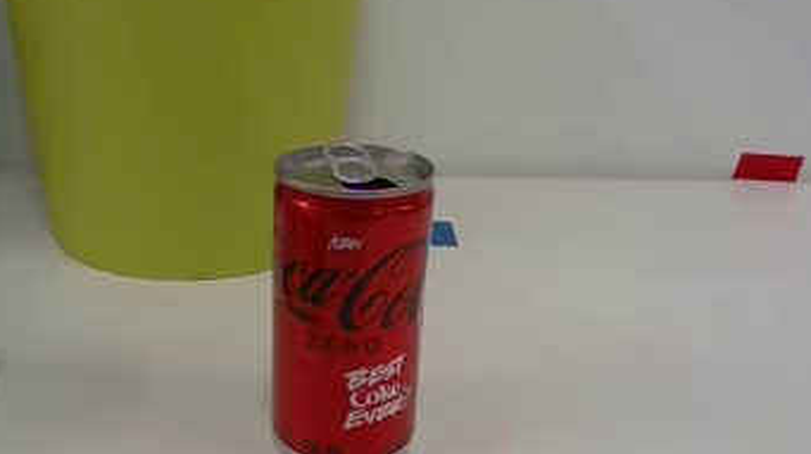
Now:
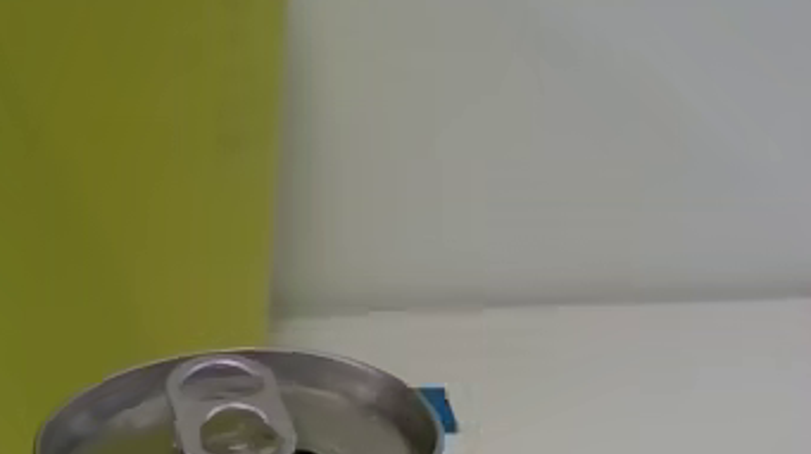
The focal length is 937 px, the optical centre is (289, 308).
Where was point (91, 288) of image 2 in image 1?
[240, 132]
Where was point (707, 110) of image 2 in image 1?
[654, 36]
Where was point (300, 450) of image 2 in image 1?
[377, 176]
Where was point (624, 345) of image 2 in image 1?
[579, 202]
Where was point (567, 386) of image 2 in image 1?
[534, 223]
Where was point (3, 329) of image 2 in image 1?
[188, 154]
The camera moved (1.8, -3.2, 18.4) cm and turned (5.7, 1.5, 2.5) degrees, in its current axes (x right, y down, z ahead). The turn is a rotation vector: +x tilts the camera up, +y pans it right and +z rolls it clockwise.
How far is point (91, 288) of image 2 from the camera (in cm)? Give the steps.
Match in image 1: (240, 132)
Lens distortion: small
Without the rotation = (240, 132) rotated by (-5.7, -1.5, -2.5) degrees = (211, 230)
Shift in x = 211 − 91 = 120 px
Pixels from centre = 211 − 289 = -78 px
Depth = (focal length × move right − pixels from centre × move ahead) ÷ shift = (937 × 1.8 − (-78) × 18.4) ÷ 120 = (1686.6 − (-1435.2)) ÷ 120 = 3121.8 ÷ 120 = 26.0 cm
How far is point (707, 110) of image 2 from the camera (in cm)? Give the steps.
Match in image 1: (654, 36)
Lens distortion: small
Without the rotation = (654, 36) rotated by (-5.7, -1.5, -2.5) degrees = (608, 122)
Shift in x = 608 − 707 = -99 px
Pixels from centre = 608 − 289 = 319 px
Depth = (focal length × move right − pixels from centre × move ahead) ÷ shift = (937 × 1.8 − 319 × 18.4) ÷ (-99) = (1686.6 − 5869.6) ÷ (-99) = -4183 ÷ (-99) = 42.3 cm
